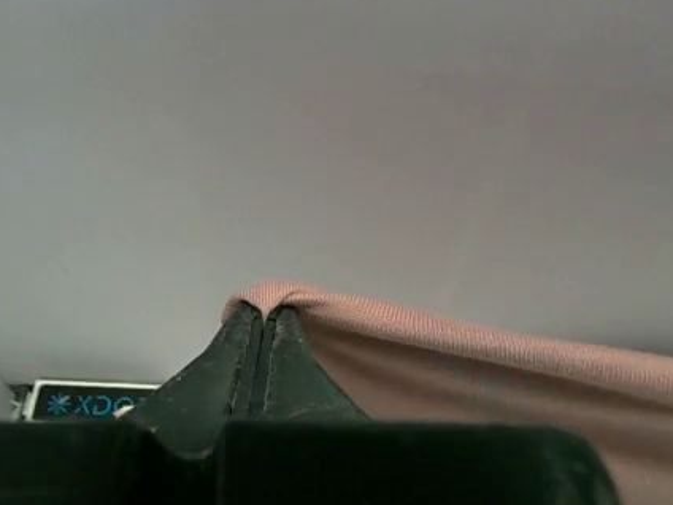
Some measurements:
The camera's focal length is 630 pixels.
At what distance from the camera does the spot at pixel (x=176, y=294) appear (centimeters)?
44.8
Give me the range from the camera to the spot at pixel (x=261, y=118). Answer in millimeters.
322
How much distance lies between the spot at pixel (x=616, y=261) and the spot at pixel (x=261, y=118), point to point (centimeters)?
28.5
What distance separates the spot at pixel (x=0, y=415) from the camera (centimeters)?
53.0
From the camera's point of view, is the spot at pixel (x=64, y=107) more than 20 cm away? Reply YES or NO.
YES
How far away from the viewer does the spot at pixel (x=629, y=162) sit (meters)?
0.374
